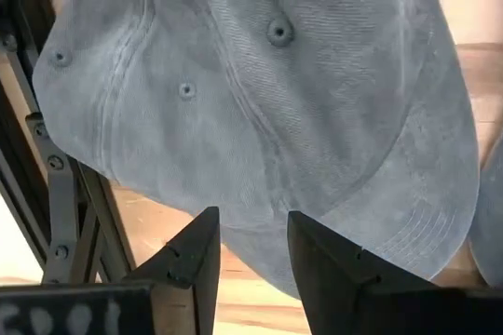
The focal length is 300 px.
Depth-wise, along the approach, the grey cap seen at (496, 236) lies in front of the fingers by 0.047 m.
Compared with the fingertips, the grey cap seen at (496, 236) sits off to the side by 0.138 m to the right.
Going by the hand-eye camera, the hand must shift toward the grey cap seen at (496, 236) down.
